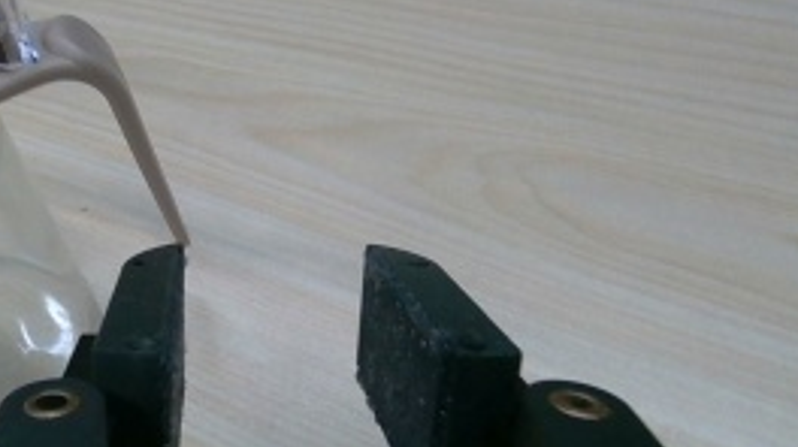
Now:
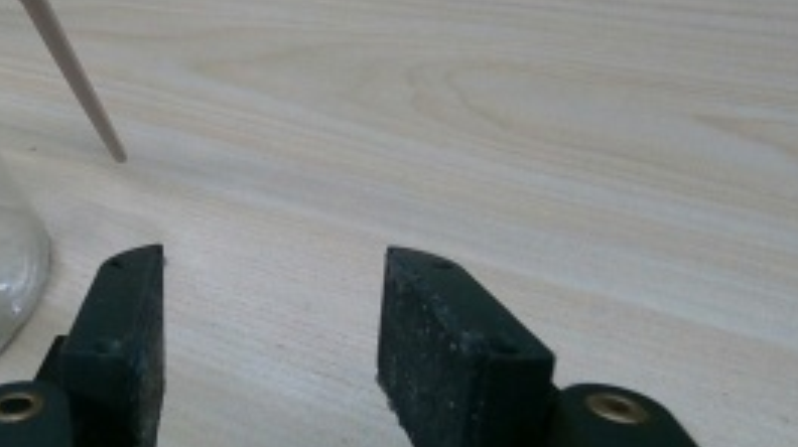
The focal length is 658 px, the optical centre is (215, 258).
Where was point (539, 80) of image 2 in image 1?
[617, 180]
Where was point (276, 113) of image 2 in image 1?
[339, 193]
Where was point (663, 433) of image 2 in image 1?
on the gripper
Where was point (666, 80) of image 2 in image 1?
[753, 192]
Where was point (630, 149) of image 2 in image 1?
[715, 268]
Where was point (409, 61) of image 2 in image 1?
[479, 148]
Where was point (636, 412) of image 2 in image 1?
on the gripper
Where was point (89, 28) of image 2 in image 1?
[144, 81]
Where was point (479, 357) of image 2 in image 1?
on the gripper
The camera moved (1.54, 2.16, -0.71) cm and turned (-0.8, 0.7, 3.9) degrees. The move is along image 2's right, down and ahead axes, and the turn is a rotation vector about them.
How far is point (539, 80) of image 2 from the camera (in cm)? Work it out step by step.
Match in image 1: (617, 180)
Lens distortion: small
Corrected for the turn = (617, 180) rotated by (0.8, -0.7, -3.9) degrees = (600, 145)
Parallax in y = 145 − 80 = 65 px
Pixels from centre = 145 − 258 = -113 px
Depth = (focal length × move down − pixels from centre × move ahead) / parallax = (658 × 2.16 − (-113) × (-0.71)) / 65 = (1421.28 − 80.23) / 65 = 1341.05 / 65 = 20.6 cm
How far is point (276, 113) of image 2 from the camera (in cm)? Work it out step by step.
Match in image 1: (339, 193)
Lens distortion: small
Corrected for the turn = (339, 193) rotated by (0.8, -0.7, -3.9) degrees = (326, 176)
Parallax in y = 176 − 113 = 63 px
Pixels from centre = 176 − 258 = -82 px
Depth = (focal length × move down − pixels from centre × move ahead) / parallax = (658 × 2.16 − (-82) × (-0.71)) / 63 = (1421.28 − 58.22) / 63 = 1363.06 / 63 = 21.6 cm
